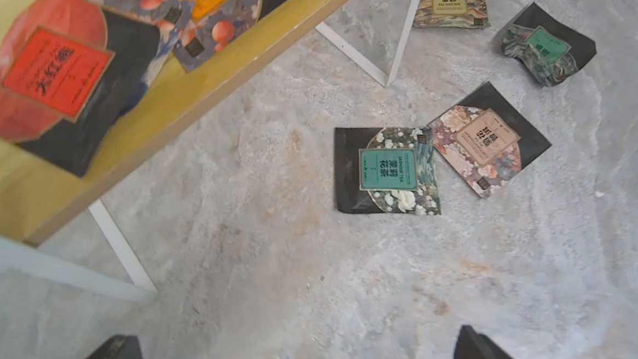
**Question:** To come in line with the gripper, should the red-labelled bag near (55,73) be moved right or left in this photo?
**Answer:** right

**Question:** do the fingertips undershoot the red-labelled bag near (55,73) when the gripper goes 9.8 inches forward? Write 1 for yes and 0 for no.
**Answer:** 0

